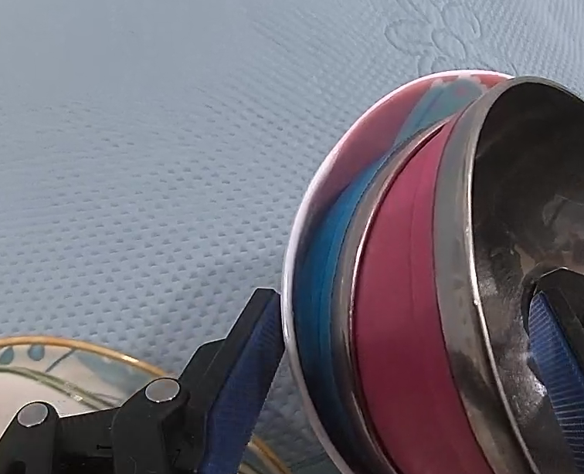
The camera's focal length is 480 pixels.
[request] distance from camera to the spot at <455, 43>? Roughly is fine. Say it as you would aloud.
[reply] twenty-nine centimetres
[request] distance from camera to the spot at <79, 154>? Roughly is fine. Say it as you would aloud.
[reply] twenty-two centimetres
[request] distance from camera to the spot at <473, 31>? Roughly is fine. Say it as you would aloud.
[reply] thirty centimetres
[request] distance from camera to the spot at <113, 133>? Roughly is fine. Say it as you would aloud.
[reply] twenty-three centimetres
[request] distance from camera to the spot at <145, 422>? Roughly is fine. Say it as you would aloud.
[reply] eight centimetres
